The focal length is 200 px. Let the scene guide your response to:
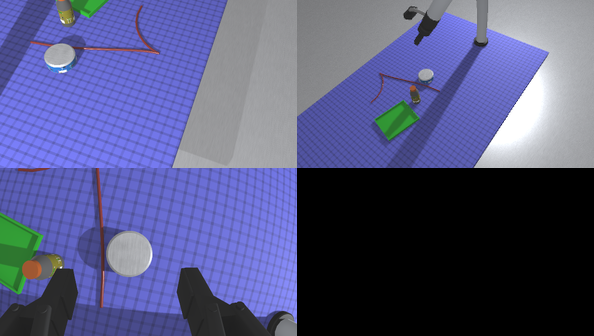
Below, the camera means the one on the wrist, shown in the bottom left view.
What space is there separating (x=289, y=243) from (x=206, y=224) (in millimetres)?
244

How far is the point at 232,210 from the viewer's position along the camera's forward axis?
41.4 centimetres

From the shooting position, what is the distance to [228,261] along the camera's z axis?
16.37 inches

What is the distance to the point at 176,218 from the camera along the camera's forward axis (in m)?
0.404

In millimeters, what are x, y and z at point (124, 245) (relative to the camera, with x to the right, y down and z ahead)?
(-43, -12, 361)

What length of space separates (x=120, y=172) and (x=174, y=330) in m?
0.352

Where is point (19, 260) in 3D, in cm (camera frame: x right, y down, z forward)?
(-27.9, 1.7, 37.4)

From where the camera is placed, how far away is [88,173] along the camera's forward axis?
38.6 centimetres

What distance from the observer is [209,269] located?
0.412 metres

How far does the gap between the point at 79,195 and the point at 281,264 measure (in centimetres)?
49.7

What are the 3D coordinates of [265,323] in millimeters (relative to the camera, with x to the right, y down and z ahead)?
(298, 174, 430)

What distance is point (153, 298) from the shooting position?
1.324 feet

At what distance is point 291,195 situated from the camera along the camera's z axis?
43.0 centimetres

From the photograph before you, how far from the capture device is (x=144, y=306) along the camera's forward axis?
40.2 centimetres

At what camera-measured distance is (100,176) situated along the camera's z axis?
388mm
